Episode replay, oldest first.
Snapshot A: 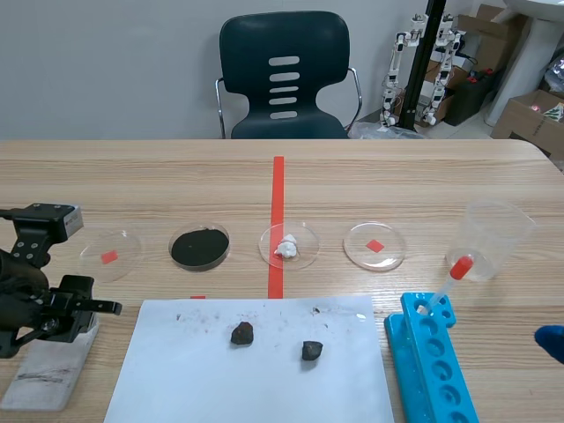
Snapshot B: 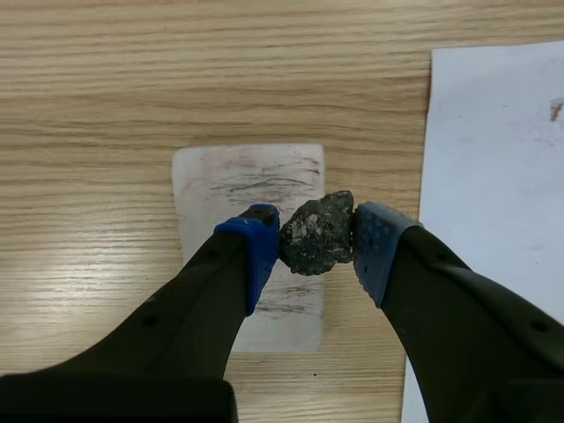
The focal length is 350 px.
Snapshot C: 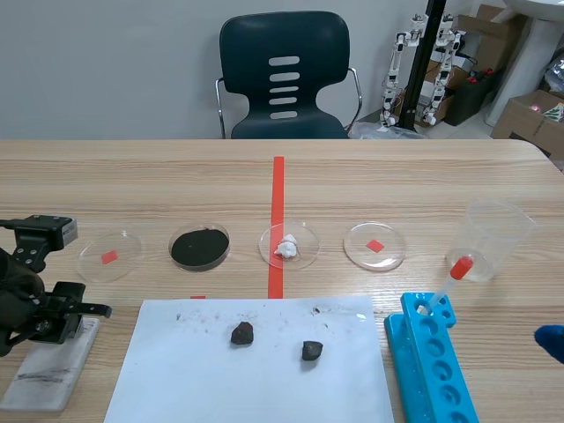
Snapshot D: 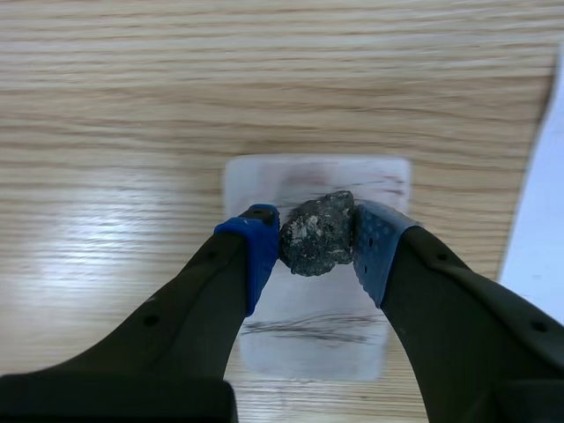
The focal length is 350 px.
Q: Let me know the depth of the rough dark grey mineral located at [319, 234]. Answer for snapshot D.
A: 13.1 cm.
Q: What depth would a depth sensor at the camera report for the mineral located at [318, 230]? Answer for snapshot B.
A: 12.9 cm.
